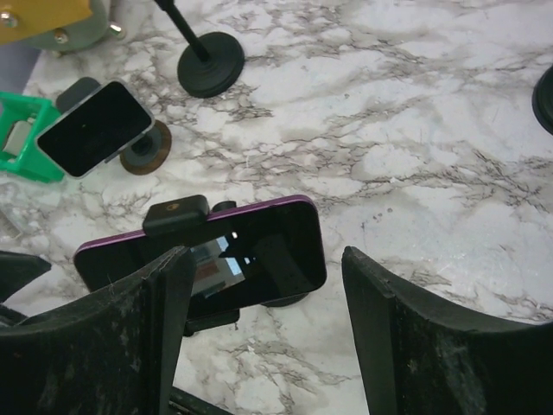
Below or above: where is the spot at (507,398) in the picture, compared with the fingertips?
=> In the picture, the spot at (507,398) is below the fingertips.
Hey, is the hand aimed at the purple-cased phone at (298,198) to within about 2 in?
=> yes
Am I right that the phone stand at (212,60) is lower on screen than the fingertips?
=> No.
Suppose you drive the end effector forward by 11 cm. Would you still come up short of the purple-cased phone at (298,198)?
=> no
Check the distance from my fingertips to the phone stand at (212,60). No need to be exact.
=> It's 45 cm.
